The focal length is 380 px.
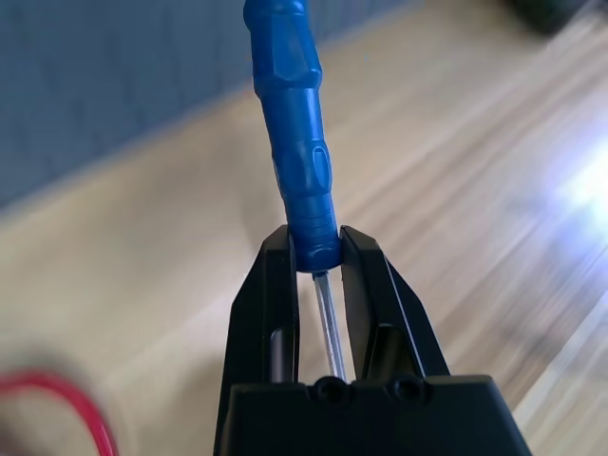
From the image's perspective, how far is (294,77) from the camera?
0.374ft

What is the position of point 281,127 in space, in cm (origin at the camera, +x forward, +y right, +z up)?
(12.0, -0.7, 3.3)

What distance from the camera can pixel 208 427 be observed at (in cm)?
17.5

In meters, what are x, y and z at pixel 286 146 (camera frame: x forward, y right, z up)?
(0.121, -0.006, 0.027)

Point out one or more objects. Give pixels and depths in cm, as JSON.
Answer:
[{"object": "screwdriver", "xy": [299, 142], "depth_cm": 12.0}]

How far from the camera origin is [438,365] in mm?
78

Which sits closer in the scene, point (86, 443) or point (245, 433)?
point (245, 433)

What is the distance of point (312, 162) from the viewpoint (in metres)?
0.12

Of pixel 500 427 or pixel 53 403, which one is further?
pixel 53 403

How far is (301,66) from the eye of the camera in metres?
0.11

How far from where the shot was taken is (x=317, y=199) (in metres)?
0.12

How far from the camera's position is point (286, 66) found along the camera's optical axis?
11.4 cm

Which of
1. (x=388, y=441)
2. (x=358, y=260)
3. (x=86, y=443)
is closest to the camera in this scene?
(x=388, y=441)

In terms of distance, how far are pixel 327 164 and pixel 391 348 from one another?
0.207 feet

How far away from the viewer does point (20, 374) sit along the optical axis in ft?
0.57

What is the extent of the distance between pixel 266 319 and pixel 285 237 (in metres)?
0.04

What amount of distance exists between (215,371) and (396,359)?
124 millimetres

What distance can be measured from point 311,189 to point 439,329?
0.429 feet
